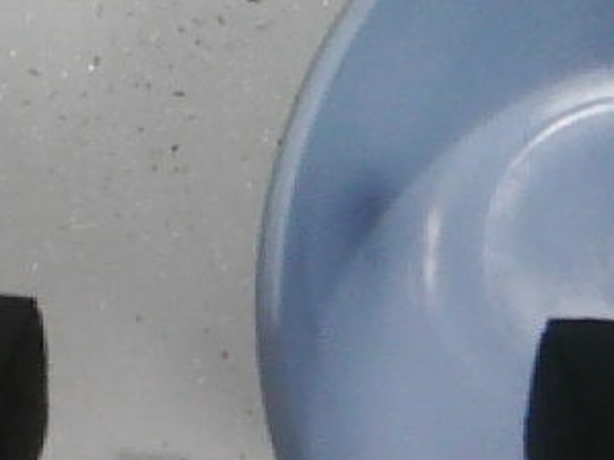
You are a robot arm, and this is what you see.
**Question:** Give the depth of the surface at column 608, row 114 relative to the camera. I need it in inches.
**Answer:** 7.2 in.

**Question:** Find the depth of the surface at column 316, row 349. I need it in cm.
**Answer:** 14.2 cm.

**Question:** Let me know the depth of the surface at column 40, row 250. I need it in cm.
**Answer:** 18.0 cm.

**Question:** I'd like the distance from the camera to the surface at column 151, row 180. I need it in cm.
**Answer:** 18.1 cm.

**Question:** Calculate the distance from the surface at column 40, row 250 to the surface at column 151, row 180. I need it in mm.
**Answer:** 23 mm.

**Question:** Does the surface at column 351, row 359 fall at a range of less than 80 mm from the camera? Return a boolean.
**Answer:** False

